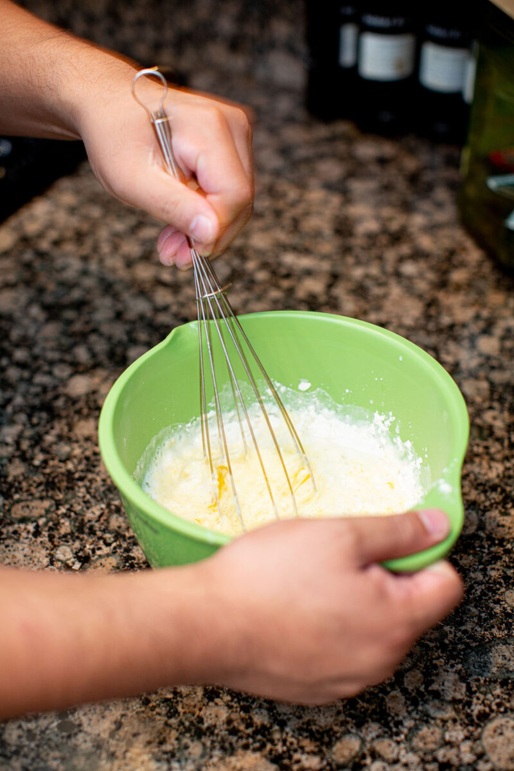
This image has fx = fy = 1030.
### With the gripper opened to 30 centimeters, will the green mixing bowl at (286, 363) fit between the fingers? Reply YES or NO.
YES

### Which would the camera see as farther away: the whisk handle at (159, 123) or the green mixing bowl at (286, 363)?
the green mixing bowl

